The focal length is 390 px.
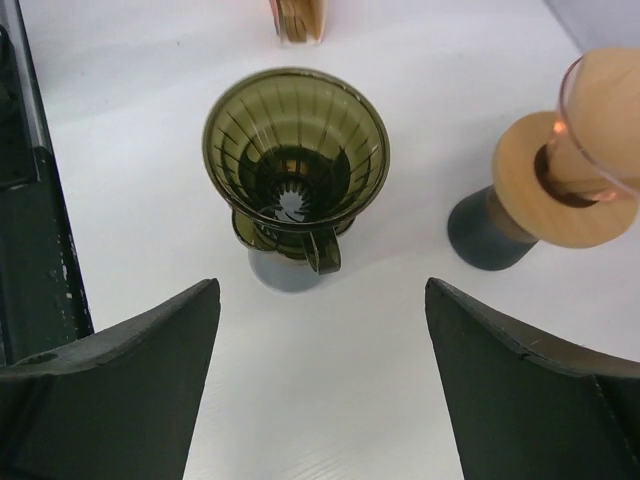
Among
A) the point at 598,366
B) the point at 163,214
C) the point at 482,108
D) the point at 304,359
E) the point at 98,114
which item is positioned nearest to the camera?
the point at 598,366

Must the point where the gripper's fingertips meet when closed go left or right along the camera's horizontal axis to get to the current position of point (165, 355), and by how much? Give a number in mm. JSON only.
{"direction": "left", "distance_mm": 39}

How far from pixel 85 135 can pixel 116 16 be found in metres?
0.179

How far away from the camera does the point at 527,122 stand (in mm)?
324

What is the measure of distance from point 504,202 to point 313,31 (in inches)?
13.53

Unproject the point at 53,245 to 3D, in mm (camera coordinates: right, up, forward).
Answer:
(-272, -3, 388)

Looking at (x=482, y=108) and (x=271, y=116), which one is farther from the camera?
(x=482, y=108)

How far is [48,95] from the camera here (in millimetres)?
449

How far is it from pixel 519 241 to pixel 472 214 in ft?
0.195

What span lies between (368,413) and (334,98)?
0.282m

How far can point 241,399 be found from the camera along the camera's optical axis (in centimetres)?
36.1

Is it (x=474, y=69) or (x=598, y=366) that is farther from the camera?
(x=474, y=69)

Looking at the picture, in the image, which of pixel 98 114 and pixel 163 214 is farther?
pixel 98 114

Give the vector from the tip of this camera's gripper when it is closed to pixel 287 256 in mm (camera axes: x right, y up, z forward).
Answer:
(-24, 7, 122)

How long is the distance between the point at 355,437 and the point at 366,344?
0.279 feet

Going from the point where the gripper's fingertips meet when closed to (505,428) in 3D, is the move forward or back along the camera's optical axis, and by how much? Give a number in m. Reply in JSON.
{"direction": "back", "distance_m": 0.065}

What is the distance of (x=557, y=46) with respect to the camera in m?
0.555

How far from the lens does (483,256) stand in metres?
0.408

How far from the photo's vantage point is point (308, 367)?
1.233 feet

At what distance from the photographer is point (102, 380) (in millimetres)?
72

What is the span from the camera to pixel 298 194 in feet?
0.960

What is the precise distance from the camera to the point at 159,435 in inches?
3.77

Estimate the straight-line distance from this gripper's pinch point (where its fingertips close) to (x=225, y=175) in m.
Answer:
0.107

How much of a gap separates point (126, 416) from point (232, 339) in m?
0.307

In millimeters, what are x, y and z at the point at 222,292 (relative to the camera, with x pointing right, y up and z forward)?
(-102, -50, 392)

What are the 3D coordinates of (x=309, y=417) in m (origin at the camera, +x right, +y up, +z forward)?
(-0.014, -0.162, 0.361)

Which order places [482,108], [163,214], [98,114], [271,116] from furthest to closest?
[482,108]
[98,114]
[163,214]
[271,116]
